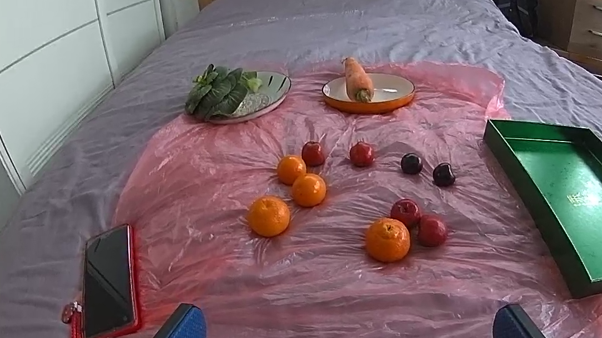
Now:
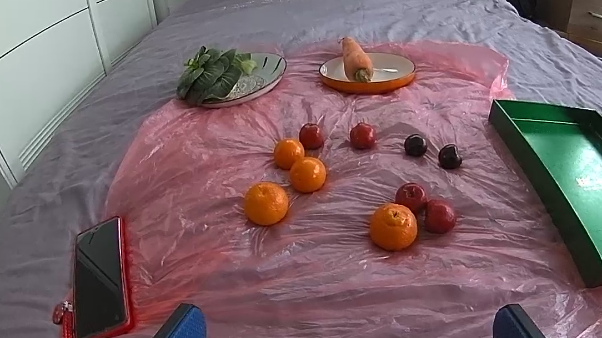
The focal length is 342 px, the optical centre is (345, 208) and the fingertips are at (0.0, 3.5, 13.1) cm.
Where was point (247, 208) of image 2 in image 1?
[251, 220]
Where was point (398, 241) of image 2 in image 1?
[391, 253]
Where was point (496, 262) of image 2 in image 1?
[485, 274]
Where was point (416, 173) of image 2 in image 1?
[411, 190]
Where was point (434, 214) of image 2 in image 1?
[426, 228]
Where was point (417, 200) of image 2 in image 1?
[411, 215]
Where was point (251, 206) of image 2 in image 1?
[254, 218]
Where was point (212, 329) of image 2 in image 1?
[215, 330]
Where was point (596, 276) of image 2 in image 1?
[582, 287]
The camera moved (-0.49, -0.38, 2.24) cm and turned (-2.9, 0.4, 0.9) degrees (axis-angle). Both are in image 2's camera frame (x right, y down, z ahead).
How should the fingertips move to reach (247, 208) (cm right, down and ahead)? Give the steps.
In image 1: (251, 220)
Lens distortion: small
With the camera's turn undone = (251, 220) rotated by (2.9, -0.4, -0.9) degrees = (249, 204)
Parallax in y = 204 - 208 = -4 px, too small to triangulate
Estimated depth ≈ 33.1 cm
Right of the camera ≈ -9.7 cm
Down from the camera ≈ 0.1 cm
From the fingertips = (right, down, depth) - fingertips = (-9.7, 0.1, 33.1) - (0.0, 3.5, 13.1) = (-9.7, -3.4, 20.0) cm
Between the fingers? no
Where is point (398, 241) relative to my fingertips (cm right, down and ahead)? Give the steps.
In image 1: (391, 253)
Lens distortion: small
With the camera's turn undone = (391, 253) rotated by (2.9, -0.4, -0.9) degrees = (389, 235)
Parallax in x = 389 - 398 = -9 px, too small to triangulate
Estimated depth ≈ 30.3 cm
Right of the camera = (x - centre x) · depth / focal length = (398 - 345) · 30.3 / 342 = 4.7 cm
Down from the camera = (y - centre y) · depth / focal length = (241 - 208) · 30.3 / 342 = 2.9 cm
From the fingertips = (right, down, depth) - fingertips = (4.7, 2.9, 30.3) - (0.0, 3.5, 13.1) = (4.7, -0.6, 17.2) cm
Between the fingers? no
